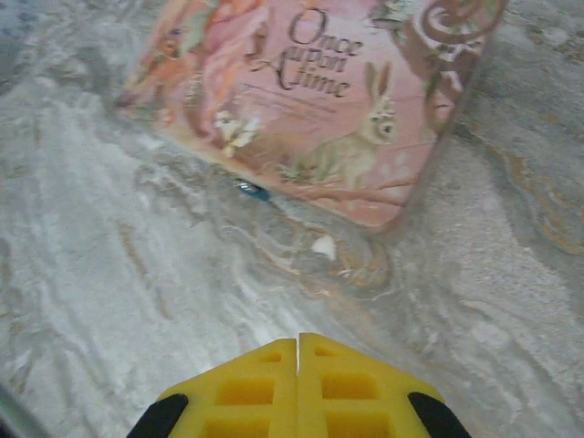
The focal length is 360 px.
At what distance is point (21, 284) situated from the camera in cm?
41.2

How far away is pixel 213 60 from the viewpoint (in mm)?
263

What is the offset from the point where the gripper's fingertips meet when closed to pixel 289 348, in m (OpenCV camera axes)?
(-0.002, -0.005, -0.010)

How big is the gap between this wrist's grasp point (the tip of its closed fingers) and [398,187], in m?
0.131

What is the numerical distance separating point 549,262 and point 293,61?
0.723 feet

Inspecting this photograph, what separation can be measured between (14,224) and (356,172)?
445 mm

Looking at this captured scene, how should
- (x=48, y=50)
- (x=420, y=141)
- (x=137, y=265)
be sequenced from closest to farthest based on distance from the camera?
1. (x=420, y=141)
2. (x=137, y=265)
3. (x=48, y=50)

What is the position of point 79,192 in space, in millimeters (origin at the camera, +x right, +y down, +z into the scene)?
(-245, -30, 406)

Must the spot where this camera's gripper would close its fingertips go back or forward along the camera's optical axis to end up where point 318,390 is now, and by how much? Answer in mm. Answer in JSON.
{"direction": "back", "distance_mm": 28}

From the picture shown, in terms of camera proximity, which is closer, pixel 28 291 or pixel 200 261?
pixel 200 261

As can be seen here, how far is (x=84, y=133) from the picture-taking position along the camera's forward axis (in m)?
0.422

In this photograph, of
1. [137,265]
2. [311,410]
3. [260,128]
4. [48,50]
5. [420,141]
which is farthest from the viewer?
[48,50]

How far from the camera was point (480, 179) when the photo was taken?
10.39 inches

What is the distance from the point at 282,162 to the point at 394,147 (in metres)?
0.069

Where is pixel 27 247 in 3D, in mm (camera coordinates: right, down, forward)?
(-316, 34, 420)

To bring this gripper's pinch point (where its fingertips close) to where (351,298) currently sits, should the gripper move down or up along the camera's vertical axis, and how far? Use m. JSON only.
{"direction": "down", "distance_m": 0.027}

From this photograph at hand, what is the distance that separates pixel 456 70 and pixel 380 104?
1.77 inches

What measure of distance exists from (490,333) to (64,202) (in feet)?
1.470

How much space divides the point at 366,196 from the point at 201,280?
0.632 feet

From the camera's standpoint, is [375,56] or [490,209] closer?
[375,56]

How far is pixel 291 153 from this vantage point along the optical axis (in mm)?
226

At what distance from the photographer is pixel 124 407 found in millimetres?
334

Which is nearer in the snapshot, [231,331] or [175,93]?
[175,93]

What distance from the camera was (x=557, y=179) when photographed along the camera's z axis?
246 millimetres

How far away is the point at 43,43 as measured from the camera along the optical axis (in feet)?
1.584

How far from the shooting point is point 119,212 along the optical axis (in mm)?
380

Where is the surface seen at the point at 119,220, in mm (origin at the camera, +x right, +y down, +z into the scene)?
(-186, 1, 378)
